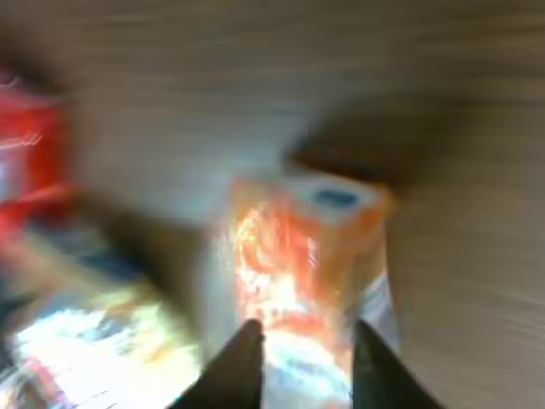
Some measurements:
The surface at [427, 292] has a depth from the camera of 4.5in.
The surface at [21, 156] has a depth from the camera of 8.4in.
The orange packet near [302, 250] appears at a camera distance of 3.8in.
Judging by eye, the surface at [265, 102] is 4.9in from the camera.
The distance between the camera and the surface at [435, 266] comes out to 4.3in.
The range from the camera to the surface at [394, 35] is 3.5in.
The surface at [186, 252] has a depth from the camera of 8.0in.
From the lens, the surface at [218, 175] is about 6.2in away.
